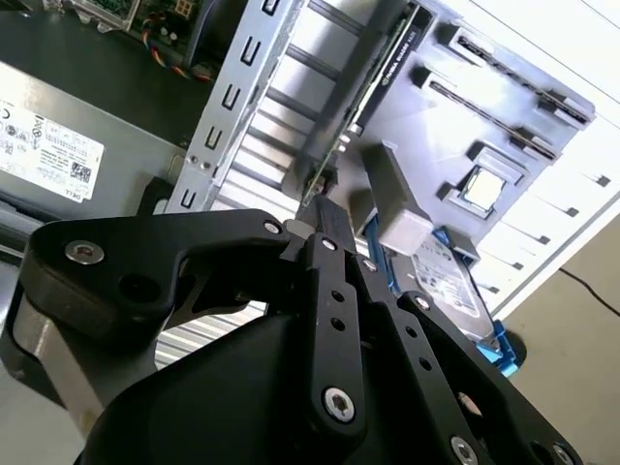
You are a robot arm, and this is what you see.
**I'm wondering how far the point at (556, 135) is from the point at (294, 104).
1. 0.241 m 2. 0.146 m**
1

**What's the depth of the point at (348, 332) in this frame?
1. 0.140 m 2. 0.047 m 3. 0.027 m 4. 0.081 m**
4

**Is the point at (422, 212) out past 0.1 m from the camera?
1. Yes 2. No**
1

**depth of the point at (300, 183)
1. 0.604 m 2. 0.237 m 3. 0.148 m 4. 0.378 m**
4

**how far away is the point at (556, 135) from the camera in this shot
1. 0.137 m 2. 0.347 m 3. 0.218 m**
2

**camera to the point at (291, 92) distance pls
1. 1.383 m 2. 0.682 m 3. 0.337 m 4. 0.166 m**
3

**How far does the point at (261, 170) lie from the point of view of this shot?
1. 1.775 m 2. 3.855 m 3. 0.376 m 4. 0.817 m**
3

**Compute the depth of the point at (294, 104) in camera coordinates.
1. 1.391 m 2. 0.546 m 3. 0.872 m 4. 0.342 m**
4

